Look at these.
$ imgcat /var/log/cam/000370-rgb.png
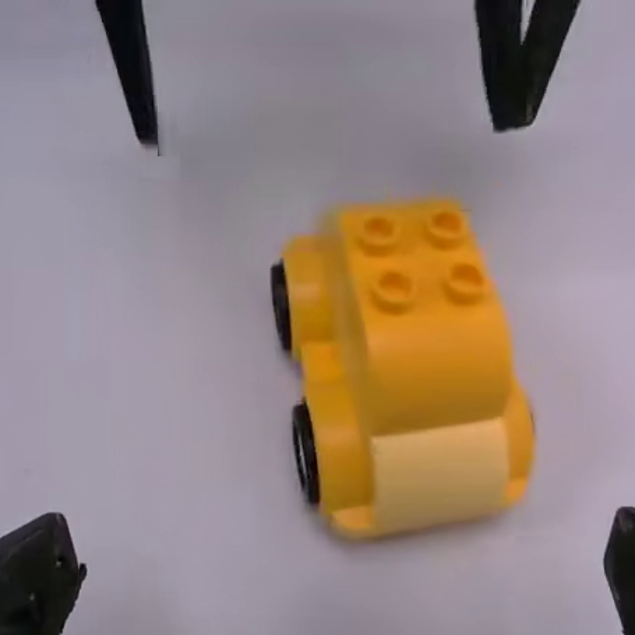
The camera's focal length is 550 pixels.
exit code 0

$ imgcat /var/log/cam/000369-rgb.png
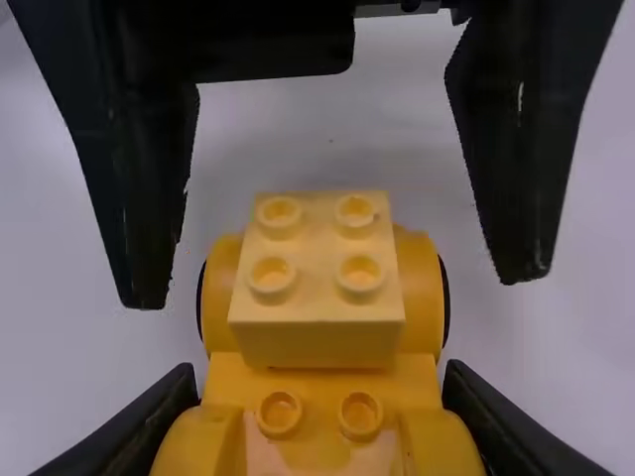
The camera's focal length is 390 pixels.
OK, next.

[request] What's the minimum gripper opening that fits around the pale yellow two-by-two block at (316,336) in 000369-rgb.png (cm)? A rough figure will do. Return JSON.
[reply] {"value_cm": 3}
